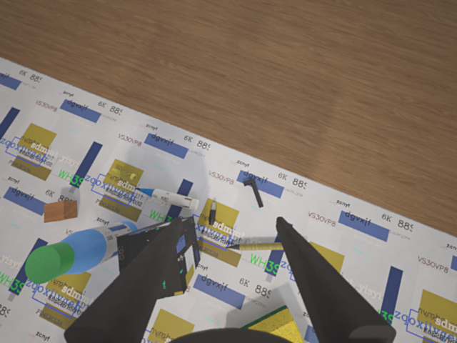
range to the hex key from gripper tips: 117mm
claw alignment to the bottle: left by 146mm; down by 37mm
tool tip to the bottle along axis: 6mm
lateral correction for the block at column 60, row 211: left
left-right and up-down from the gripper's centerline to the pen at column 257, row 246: right by 41mm; down by 89mm
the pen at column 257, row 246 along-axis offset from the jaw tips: 71mm
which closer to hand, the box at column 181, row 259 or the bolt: the box
